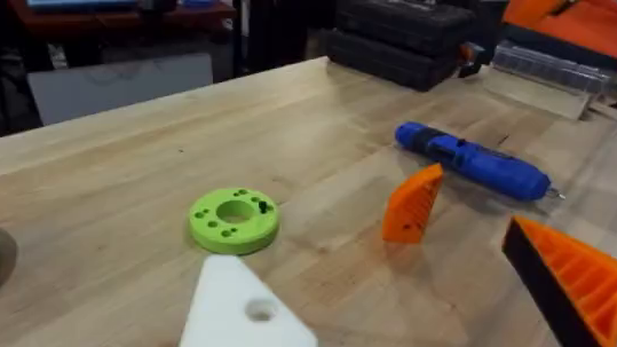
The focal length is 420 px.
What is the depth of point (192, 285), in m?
0.362
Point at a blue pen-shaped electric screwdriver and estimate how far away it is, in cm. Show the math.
Location: (505, 173)
Edge pixels: (397, 128), (559, 196)
Span in pixels = sqrt((559 - 397)**2 + (196 - 128)**2) = 176 px
Physical span ~ 22.9 cm
Distance from the camera = focal length * physical span / span in pixels = 420 * 22.9 / 176 = 54.6 cm
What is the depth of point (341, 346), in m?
0.330
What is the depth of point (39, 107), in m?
1.376
